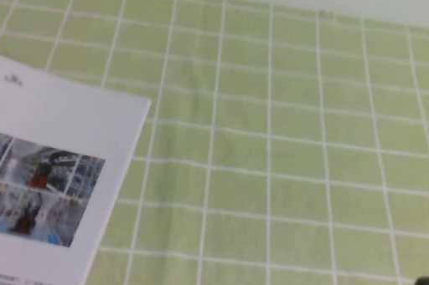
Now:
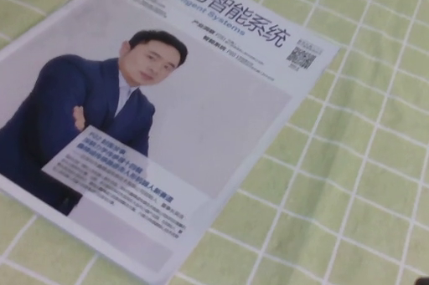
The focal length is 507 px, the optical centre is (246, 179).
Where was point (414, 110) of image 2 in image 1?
[244, 137]
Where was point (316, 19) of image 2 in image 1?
[117, 65]
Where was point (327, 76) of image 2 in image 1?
[143, 128]
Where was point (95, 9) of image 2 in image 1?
out of view
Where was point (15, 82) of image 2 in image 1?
out of view
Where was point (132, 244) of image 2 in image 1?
out of view
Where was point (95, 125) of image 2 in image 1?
out of view
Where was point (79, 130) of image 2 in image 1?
out of view
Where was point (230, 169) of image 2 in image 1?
[51, 280]
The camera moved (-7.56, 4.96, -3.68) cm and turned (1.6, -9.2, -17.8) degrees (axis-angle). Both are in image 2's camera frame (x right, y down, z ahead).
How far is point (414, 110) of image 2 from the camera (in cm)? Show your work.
In image 1: (244, 137)
Lens distortion: small
With the camera's turn undone = (244, 137) rotated by (-1.6, 9.2, 17.8) degrees = (336, 165)
Parallax in x = 336 - 414 = -78 px
Pixels from centre = 336 - 246 = 90 px
Depth = (focal length * move right - pixels from centre * move ahead) / parallax = (507 * (-7.56) - 90 * (-3.68)) / (-78) = (-3832.92 - (-331.2)) / (-78) = -3501.72 / (-78) = 44.9 cm
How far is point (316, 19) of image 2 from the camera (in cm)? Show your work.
In image 1: (117, 65)
Lens distortion: small
With the camera's turn undone = (117, 65) rotated by (-1.6, 9.2, 17.8) degrees = (238, 61)
Parallax in x = 238 - 316 = -78 px
Pixels from centre = 238 - 246 = -8 px
Depth = (focal length * move right - pixels from centre * move ahead) / parallax = (507 * (-7.56) - (-8) * (-3.68)) / (-78) = (-3832.92 - 29.44) / (-78) = -3862.36 / (-78) = 49.5 cm
